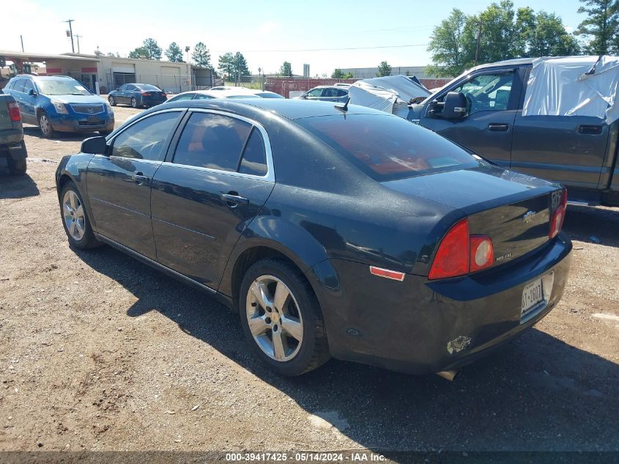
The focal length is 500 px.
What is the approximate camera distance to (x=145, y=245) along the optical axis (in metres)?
4.19

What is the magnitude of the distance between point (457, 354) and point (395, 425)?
0.56 meters

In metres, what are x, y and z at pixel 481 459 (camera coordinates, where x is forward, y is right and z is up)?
(2.46, 0.84, -1.11)

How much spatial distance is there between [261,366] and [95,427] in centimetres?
104

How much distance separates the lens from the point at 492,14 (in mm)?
66500

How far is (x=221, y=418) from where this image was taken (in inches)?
109

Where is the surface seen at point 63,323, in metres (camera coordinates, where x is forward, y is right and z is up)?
(3.82, -1.87, -0.70)

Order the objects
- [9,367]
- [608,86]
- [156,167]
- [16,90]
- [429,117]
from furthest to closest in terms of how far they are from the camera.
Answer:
[16,90] > [429,117] > [608,86] > [156,167] > [9,367]

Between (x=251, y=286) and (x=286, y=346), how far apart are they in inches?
17.2

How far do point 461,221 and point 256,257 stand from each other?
1378 millimetres

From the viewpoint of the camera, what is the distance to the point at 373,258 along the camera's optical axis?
8.29 feet

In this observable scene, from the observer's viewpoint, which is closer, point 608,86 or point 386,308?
point 386,308

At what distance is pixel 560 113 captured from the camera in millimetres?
6062

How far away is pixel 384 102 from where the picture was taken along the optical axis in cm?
1203

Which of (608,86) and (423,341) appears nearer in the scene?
(423,341)

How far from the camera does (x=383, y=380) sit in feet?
10.3

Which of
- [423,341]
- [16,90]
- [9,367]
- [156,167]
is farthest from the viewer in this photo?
[16,90]

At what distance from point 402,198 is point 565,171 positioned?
14.2 ft

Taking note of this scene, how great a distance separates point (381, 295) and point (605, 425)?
1.45 metres

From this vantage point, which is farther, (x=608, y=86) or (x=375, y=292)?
(x=608, y=86)

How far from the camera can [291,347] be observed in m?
3.09

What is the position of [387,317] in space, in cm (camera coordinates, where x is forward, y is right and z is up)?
(253, 39, -43)

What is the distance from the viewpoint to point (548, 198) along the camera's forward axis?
3.01 m
